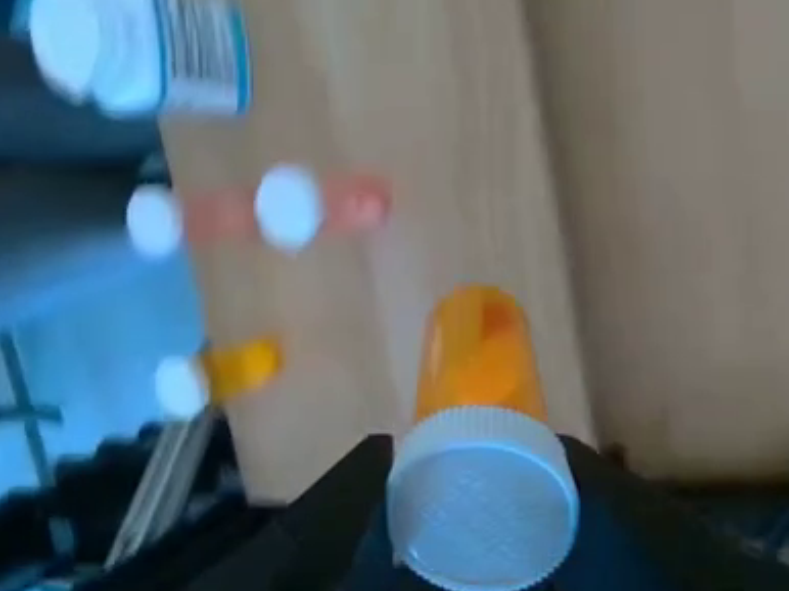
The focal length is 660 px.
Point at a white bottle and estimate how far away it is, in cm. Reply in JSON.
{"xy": [137, 39], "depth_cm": 24.3}
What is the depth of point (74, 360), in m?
1.70
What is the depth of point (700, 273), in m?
0.27
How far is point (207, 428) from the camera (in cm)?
35.8
